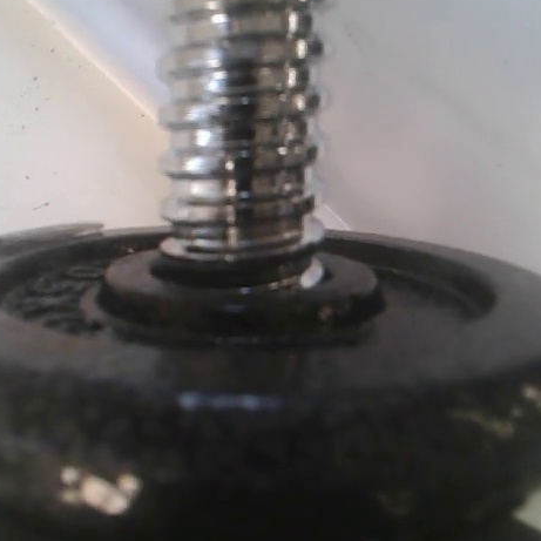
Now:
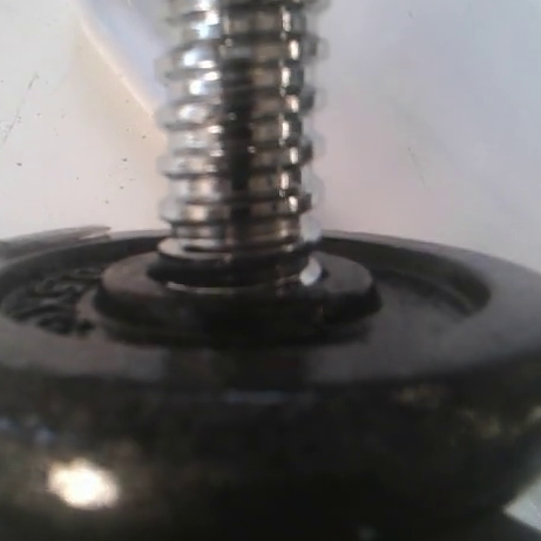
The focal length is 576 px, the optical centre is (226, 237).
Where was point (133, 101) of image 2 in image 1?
[33, 12]
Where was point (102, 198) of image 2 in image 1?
[16, 123]
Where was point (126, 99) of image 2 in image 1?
[25, 10]
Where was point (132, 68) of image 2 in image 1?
out of view
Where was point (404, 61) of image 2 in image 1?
out of view
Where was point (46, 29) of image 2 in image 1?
out of view
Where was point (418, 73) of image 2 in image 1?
out of view
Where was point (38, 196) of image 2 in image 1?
out of view
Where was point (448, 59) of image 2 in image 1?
out of view
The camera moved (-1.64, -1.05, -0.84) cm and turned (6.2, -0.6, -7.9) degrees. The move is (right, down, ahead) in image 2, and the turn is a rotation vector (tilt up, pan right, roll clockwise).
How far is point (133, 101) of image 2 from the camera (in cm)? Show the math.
In image 1: (33, 12)
Lens distortion: small
Corrected for the turn = (33, 12) rotated by (-6.2, 0.6, 7.9) degrees = (74, 59)
Disparity in x = 74 − 133 = -59 px
Pixels from centre = 74 − 226 = -152 px
Depth = (focal length × move right − pixels from centre × move ahead) / disparity = (576 × (-1.64) − (-152) × (-0.84)) / (-59) = (-944.64 − 127.68) / (-59) = -1072.32 / (-59) = 18.2 cm
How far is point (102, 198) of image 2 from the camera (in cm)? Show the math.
In image 1: (16, 123)
Lens distortion: small
Corrected for the turn = (16, 123) rotated by (-6.2, 0.6, 7.9) degrees = (39, 160)
Disparity in x = 39 − 102 = -63 px
Pixels from centre = 39 − 226 = -187 px
Depth = (focal length × move right − pixels from centre × move ahead) / disparity = (576 × (-1.64) − (-187) × (-0.84)) / (-63) = (-944.64 − 157.08) / (-63) = -1101.72 / (-63) = 17.5 cm
